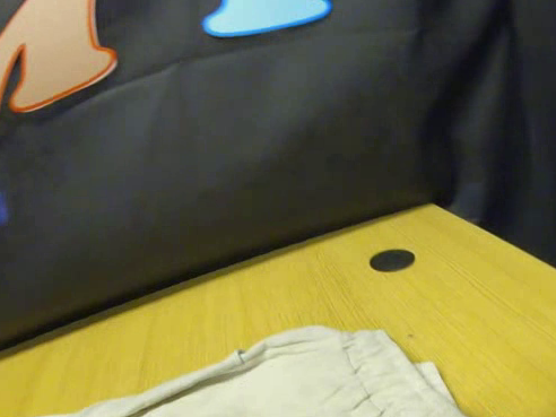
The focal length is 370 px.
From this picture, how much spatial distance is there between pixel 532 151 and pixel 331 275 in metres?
0.502

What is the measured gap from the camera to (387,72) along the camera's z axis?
1.615 feet

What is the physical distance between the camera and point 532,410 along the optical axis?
152 millimetres

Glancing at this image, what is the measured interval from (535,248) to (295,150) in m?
0.531

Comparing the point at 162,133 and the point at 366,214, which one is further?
the point at 366,214

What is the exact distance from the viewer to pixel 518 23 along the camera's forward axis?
1.743 ft

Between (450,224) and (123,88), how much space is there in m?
0.501

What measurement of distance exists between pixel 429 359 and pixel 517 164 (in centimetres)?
54.9

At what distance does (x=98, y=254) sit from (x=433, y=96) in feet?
1.818

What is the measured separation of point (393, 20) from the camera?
46.7 centimetres

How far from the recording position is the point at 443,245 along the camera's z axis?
0.427 meters

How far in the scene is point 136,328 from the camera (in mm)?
426

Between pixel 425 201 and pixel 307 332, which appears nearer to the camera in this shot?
pixel 307 332

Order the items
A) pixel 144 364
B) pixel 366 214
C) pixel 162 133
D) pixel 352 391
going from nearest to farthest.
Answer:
pixel 352 391
pixel 144 364
pixel 162 133
pixel 366 214

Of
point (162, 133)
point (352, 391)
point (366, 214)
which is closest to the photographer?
point (352, 391)

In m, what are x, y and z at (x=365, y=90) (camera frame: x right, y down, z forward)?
(0.112, -0.197, 0.495)

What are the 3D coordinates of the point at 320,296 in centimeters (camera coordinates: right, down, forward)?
(4.5, 10.8, 38.1)

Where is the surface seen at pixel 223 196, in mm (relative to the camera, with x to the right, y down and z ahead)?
(-75, -21, 488)

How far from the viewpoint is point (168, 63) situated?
41.8cm

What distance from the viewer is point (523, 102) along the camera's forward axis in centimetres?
56.5

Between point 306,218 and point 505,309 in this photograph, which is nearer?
point 505,309

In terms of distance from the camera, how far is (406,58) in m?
0.492

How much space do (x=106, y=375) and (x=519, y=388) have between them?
40.5 centimetres
